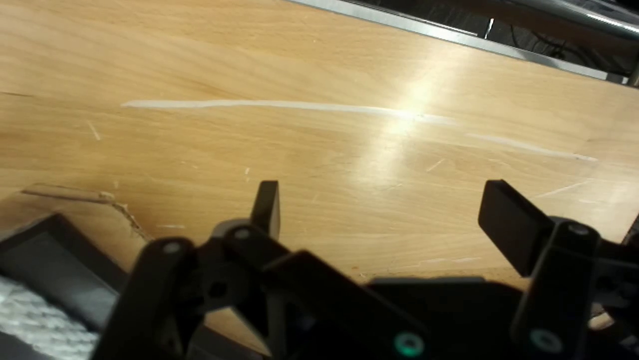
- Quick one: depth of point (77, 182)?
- The camera is 0.240 meters from point (77, 182).
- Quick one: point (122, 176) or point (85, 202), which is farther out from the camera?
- point (122, 176)
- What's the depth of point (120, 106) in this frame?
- Close to 0.230 meters.
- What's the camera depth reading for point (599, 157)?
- Maybe 0.385 meters.
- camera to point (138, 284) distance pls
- That's 0.089 meters.
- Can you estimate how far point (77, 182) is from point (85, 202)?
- About 0.060 meters, straight-line.
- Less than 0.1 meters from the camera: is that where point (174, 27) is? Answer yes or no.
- no
